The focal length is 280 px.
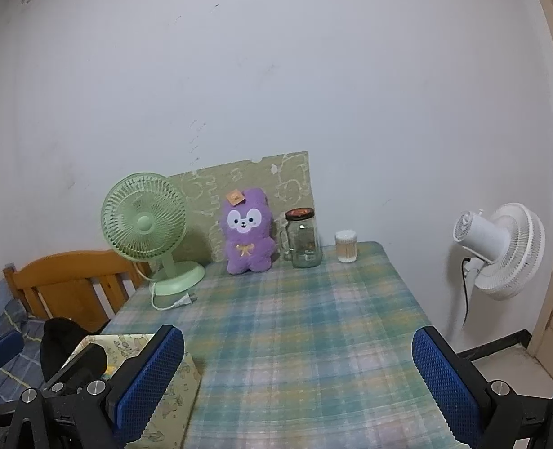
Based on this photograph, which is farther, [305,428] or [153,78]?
[153,78]

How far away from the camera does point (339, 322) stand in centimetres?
46.5

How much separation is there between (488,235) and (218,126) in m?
0.78

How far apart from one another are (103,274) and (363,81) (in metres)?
1.03

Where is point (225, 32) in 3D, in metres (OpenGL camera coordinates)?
(-0.152, 0.538, -0.627)

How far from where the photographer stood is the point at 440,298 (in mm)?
840

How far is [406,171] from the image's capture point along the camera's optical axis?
72.4 centimetres

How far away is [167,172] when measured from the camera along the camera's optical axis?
29.79 inches

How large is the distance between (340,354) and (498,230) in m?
0.56

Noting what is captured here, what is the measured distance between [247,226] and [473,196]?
71.1 cm

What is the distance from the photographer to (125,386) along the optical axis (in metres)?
0.07

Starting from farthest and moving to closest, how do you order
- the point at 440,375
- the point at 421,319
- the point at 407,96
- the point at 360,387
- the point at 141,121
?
the point at 141,121 > the point at 407,96 > the point at 421,319 > the point at 360,387 > the point at 440,375

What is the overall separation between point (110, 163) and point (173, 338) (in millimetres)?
846

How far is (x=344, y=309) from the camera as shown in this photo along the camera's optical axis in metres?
0.50

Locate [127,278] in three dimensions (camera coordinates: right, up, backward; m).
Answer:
(-0.527, -0.177, -0.864)

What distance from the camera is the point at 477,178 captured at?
0.71 metres

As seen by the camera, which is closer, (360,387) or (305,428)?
(305,428)

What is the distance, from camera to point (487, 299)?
847 mm

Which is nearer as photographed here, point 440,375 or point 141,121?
point 440,375

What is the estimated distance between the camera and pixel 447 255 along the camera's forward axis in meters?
0.79

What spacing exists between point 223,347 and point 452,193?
76.7 centimetres

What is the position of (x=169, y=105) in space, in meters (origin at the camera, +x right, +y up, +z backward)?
(-0.306, 0.340, -0.697)

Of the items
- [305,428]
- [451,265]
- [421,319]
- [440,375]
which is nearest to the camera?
[440,375]
